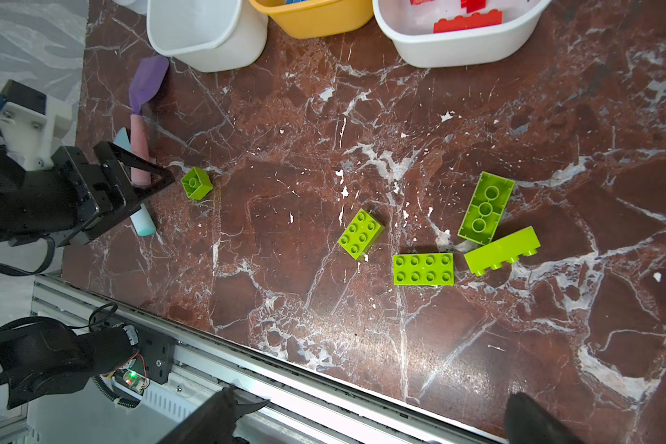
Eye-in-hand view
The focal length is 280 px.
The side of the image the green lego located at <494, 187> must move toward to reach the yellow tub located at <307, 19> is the left.
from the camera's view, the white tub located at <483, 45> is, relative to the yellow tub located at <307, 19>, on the right.
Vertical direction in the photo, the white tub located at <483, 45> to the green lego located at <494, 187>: down.
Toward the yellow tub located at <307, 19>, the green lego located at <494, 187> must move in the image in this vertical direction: up.
